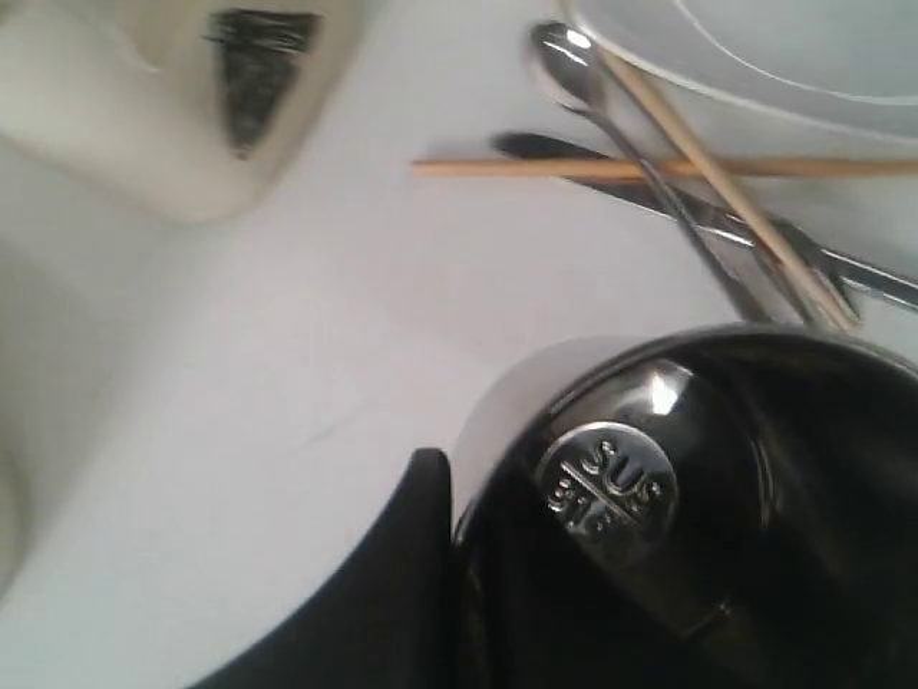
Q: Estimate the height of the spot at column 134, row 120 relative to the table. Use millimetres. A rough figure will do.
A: It's 91 millimetres up.
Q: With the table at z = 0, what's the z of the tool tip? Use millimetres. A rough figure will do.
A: The tips are 164 millimetres up.
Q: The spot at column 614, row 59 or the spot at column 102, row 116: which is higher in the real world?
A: The spot at column 102, row 116 is higher.
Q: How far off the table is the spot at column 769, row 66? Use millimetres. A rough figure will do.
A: It's 0 millimetres up.
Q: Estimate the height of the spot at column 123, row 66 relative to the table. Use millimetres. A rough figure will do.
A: Its height is 112 millimetres.
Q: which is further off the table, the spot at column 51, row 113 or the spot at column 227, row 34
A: It's the spot at column 51, row 113.
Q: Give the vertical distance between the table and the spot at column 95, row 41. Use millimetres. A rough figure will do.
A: It's 125 millimetres up.
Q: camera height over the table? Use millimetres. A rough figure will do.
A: It's 286 millimetres up.
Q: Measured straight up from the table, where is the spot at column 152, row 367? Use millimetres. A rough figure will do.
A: It's 0 millimetres up.
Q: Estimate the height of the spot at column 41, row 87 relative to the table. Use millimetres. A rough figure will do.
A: It's 121 millimetres up.
